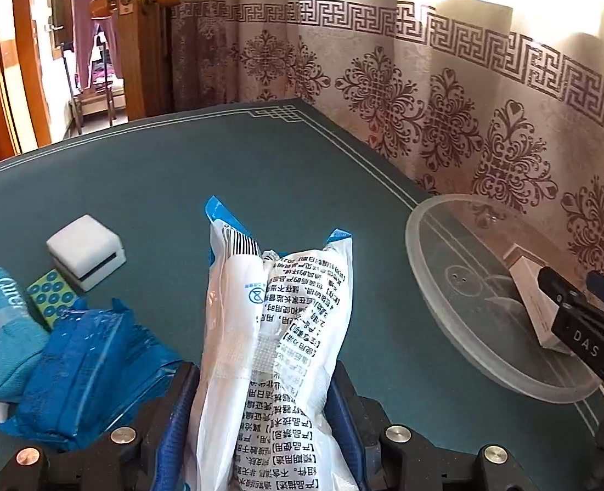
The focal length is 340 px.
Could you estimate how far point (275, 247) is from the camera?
276mm

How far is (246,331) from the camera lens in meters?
0.094

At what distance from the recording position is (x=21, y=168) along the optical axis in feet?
1.121

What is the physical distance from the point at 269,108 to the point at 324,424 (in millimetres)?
524

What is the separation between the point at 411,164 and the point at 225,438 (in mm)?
395

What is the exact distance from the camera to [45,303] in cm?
18.4

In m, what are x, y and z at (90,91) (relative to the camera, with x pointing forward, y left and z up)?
(2.392, 1.833, 1.459)

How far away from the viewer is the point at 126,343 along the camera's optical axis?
159mm

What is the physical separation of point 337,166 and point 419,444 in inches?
13.99

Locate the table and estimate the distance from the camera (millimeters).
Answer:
[152,187], 323 millimeters

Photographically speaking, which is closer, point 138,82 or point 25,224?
point 25,224

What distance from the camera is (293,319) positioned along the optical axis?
98 millimetres

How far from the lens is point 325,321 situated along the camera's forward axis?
100 mm

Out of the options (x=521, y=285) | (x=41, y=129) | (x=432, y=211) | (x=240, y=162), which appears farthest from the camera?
(x=41, y=129)

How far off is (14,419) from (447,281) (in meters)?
0.318

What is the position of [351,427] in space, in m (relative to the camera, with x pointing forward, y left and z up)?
(0.077, -0.014, -0.046)

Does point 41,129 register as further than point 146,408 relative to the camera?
Yes

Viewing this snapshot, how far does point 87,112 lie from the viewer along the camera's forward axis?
2573mm
